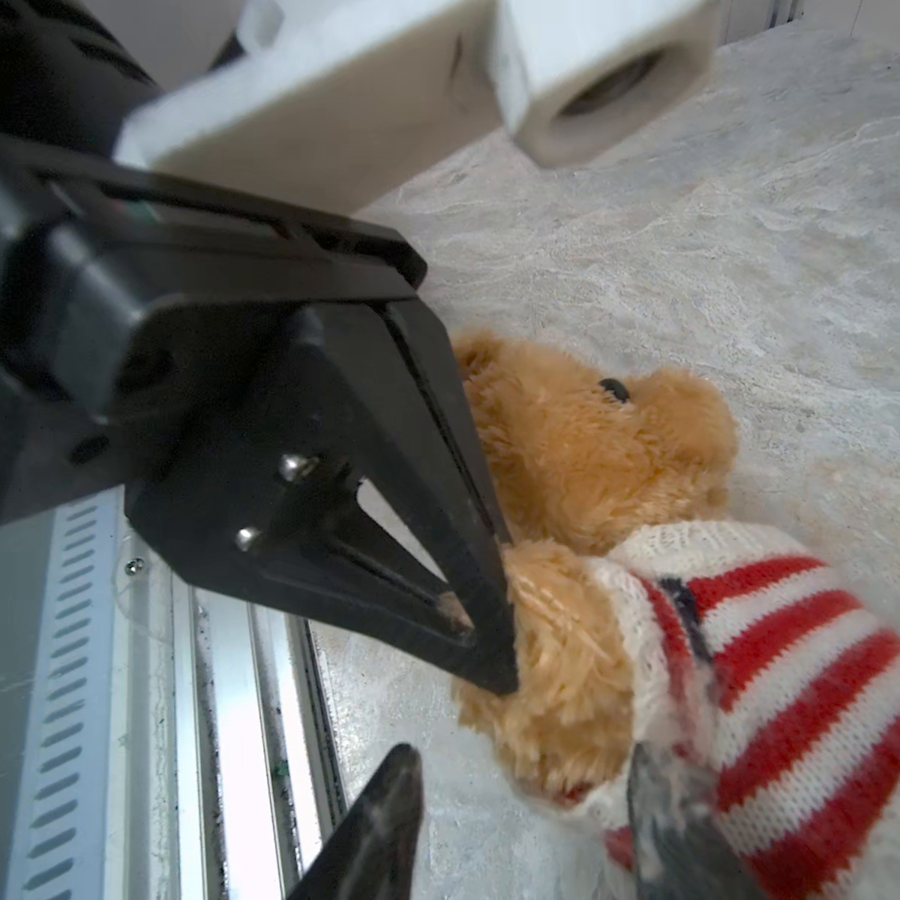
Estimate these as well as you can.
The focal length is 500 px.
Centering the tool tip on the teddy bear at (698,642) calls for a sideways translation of 42 mm right.
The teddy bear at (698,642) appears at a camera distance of 112 mm.
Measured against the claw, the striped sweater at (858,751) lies right.
